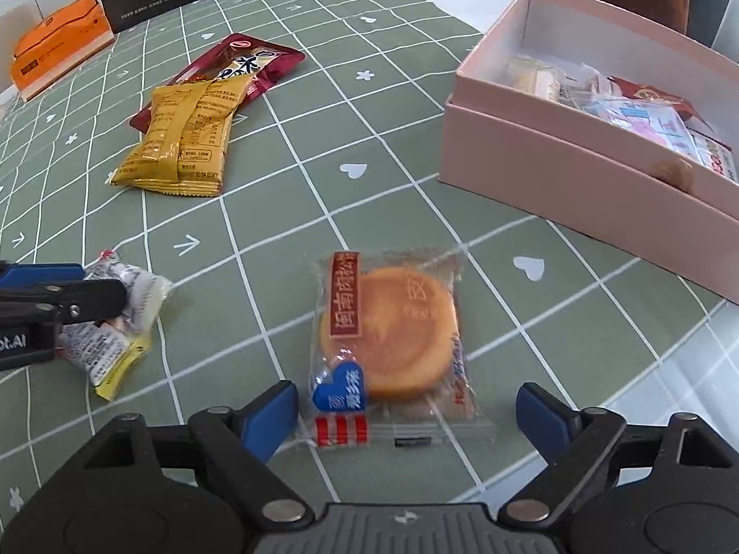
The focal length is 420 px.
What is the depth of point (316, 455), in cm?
15.0
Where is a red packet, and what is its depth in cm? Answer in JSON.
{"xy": [241, 54], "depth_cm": 28.0}
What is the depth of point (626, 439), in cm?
8.1
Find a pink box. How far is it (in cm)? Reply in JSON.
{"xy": [553, 161], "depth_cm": 17.5}
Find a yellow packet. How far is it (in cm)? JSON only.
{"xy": [180, 158], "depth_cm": 21.0}
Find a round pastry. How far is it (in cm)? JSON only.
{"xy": [401, 349], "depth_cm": 15.0}
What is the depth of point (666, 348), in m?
0.170
